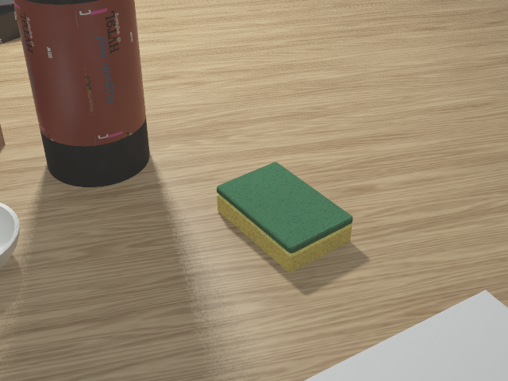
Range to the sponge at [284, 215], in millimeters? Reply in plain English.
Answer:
491 mm, roughly.
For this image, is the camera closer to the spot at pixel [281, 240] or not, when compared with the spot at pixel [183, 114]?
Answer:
Yep
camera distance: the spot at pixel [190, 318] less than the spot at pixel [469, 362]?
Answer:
Nope
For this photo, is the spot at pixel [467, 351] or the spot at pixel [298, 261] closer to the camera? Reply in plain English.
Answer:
The spot at pixel [467, 351], I think.
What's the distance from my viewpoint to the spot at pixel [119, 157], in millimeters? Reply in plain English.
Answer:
The depth is 552 mm.
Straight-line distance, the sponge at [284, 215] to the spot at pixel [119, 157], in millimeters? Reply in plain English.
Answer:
Roughly 152 mm in a straight line.
